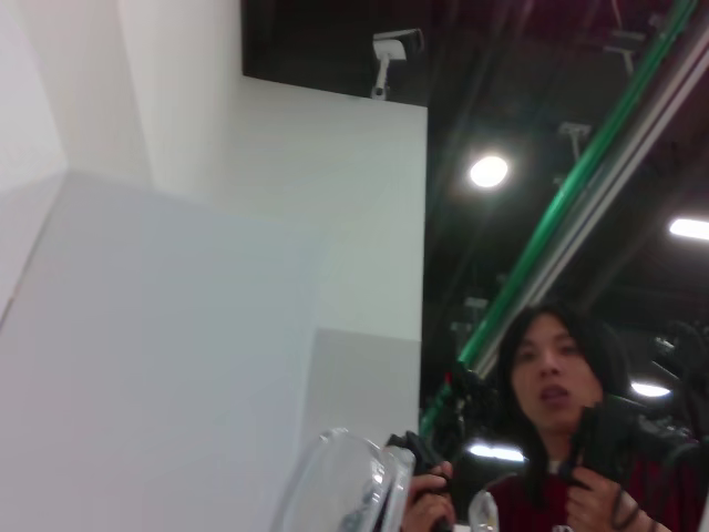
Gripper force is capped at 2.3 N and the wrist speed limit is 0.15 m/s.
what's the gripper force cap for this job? 2.3 N
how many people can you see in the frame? just one
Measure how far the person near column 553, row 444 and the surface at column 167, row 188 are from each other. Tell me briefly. Around 1.17 meters, point to point.
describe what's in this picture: A person with long dark hair and a dark red top holds black handheld devices beside a tall white wall, with a dark ceiling, bright lights and a green pipe overhead.
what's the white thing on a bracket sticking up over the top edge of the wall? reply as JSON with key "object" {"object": "security camera"}
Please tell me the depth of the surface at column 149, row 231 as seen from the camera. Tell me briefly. Around 1.00 meters.
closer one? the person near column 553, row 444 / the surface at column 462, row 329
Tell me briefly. the person near column 553, row 444
